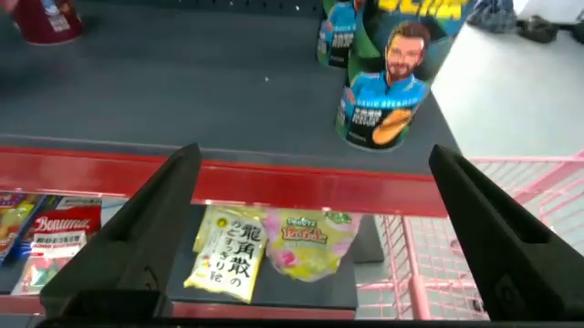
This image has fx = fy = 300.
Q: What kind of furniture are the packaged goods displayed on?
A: They are on dark shelves with red front edges, like those in a shop.
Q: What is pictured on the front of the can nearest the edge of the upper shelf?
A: A bearded man in blue
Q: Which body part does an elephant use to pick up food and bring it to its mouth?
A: An elephant uses its trunk to pick up food.
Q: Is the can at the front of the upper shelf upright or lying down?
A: Upright
Q: Need depth of point column 539, row 122 from the camera.
A: 75.2 inches
Q: Determine the distance from point column 163, row 74 to point column 167, row 219.
A: 10.6 inches
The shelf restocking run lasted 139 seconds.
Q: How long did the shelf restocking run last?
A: 139 seconds
Q: Tell me the distance between point column 539, row 122 and the blue-green can near column 388, row 82.
A: 90.7 inches
